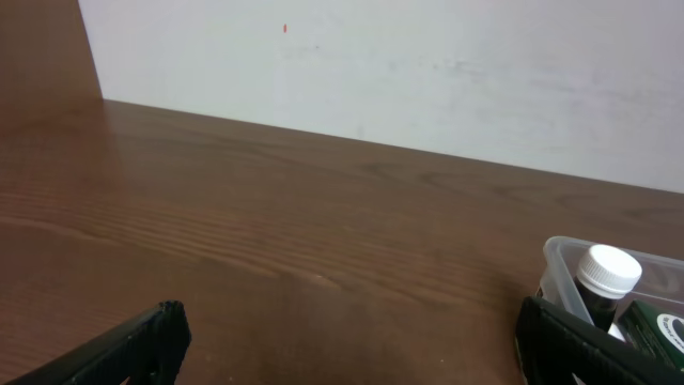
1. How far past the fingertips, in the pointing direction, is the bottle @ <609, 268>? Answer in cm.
Around 9.5 cm
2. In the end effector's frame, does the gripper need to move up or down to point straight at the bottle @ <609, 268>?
Down
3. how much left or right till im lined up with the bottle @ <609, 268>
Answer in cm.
Right by 15.9 cm
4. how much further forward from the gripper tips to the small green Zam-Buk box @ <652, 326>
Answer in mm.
Around 102 mm
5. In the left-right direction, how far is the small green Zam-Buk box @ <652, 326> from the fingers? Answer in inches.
Right by 8.4 in
